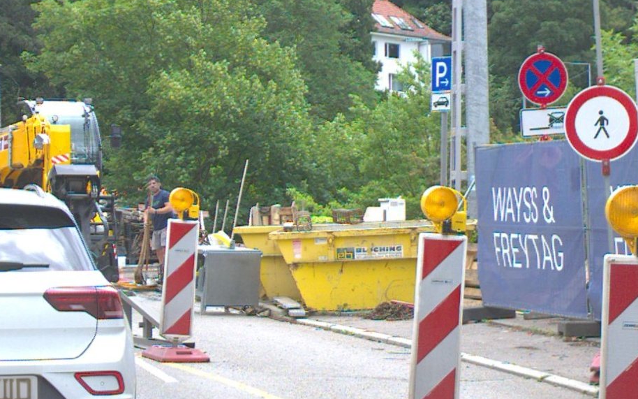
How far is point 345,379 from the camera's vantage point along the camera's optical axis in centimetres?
1971

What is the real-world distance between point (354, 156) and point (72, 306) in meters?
62.4

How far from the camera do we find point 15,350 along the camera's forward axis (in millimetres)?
10801

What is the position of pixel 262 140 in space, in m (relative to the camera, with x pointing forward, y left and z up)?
(71.87, 1.69, 1.77)

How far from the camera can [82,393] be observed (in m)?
10.8

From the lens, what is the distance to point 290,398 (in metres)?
17.7

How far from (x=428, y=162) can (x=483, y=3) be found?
1133 inches

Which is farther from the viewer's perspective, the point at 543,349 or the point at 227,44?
the point at 227,44

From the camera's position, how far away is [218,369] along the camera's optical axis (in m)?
20.3

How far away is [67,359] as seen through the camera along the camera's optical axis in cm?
1089

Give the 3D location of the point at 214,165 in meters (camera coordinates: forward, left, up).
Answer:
(71.13, 3.11, 1.01)

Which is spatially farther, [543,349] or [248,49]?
[248,49]

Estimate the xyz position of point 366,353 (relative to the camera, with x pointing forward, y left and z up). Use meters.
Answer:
(23.27, -0.46, -1.48)

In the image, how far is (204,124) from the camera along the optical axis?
234ft

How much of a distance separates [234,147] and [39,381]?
2567 inches

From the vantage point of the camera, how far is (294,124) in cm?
7099

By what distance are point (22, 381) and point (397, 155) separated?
51449mm

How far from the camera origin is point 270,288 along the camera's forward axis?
31.0 meters

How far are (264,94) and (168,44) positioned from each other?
435 cm

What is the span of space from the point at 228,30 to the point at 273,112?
338 cm
